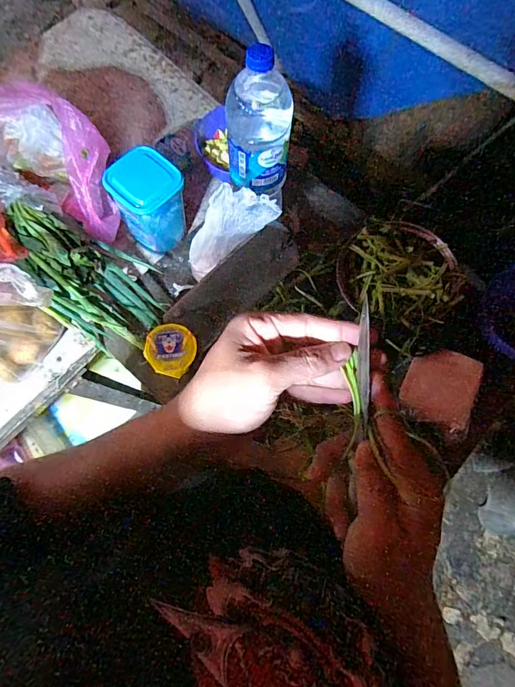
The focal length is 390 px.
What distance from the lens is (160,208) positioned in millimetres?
607

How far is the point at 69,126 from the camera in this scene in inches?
21.54

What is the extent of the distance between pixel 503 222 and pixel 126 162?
3.638 ft

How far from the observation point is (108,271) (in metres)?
0.633

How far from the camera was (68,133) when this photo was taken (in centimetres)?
55.4

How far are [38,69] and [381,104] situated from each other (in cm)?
92.6

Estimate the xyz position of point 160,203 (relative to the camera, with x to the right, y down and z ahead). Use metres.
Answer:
(-0.147, -0.212, 0.595)

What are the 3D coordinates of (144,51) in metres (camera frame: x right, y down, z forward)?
(-0.244, -0.627, 0.844)

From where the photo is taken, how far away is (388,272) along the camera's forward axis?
0.578 m

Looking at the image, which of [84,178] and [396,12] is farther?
[396,12]

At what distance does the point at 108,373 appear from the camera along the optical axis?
1145 mm

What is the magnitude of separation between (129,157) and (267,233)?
23.7 cm

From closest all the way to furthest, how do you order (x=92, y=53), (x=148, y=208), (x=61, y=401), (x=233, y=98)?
1. (x=233, y=98)
2. (x=148, y=208)
3. (x=92, y=53)
4. (x=61, y=401)

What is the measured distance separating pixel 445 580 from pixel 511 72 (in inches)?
55.86

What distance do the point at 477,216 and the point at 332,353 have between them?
4.022 ft

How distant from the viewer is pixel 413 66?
43.28 inches

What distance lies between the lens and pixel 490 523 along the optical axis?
1300 mm

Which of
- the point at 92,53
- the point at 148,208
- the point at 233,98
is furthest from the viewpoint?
the point at 92,53

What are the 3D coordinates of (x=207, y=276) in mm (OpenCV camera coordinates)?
(-76, -101, 594)

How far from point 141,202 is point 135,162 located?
61 mm

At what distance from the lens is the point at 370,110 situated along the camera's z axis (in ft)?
4.002

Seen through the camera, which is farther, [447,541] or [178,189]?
[447,541]
